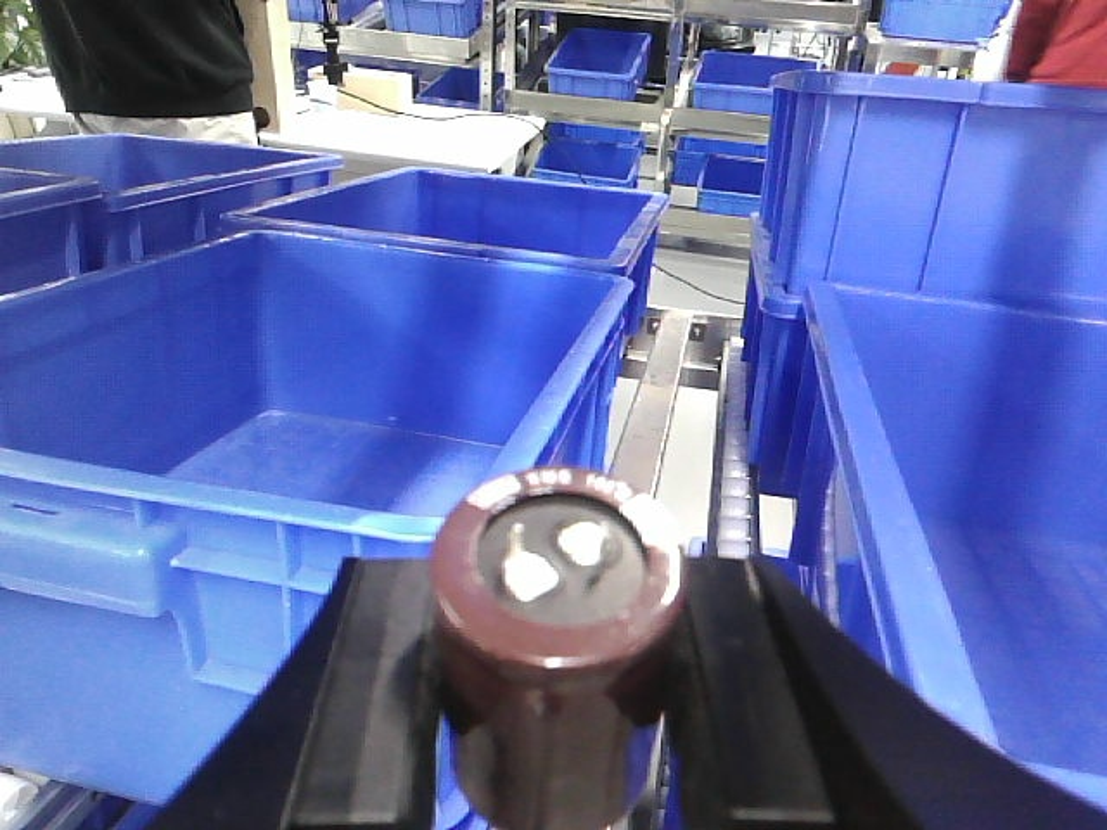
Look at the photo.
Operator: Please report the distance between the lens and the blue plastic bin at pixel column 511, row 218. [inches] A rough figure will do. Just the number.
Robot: 44
